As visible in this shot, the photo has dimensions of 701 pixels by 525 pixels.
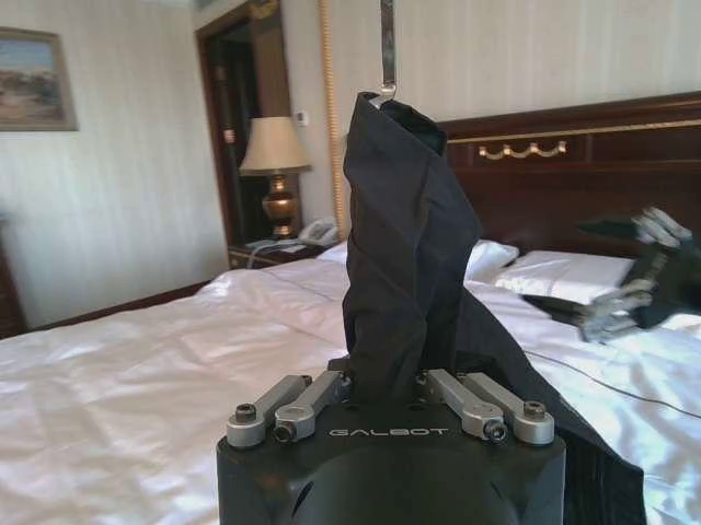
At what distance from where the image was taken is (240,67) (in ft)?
11.792

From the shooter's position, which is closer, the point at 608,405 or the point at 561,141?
the point at 608,405

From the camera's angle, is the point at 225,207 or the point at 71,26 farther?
the point at 225,207

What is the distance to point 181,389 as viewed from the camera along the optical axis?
984mm

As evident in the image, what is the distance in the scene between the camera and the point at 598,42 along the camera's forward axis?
4.895ft

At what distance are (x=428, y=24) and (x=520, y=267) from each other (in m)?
1.218

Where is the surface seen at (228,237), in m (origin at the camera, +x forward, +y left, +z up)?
(3.873, 1.118, 0.273)

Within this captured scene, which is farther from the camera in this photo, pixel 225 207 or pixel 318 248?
pixel 225 207

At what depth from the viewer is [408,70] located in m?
2.080

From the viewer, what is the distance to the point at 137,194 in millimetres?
3350

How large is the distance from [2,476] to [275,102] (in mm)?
2593

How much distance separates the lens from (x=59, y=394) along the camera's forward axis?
39.43 inches

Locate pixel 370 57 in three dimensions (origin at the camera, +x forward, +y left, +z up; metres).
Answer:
(2.221, -0.093, 1.093)

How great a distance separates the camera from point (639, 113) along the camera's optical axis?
1.410m

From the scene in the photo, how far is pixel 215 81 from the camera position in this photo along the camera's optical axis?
11.501 ft

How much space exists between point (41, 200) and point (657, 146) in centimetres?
349.1

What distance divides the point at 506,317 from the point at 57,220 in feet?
10.401

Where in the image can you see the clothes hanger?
(386, 49)
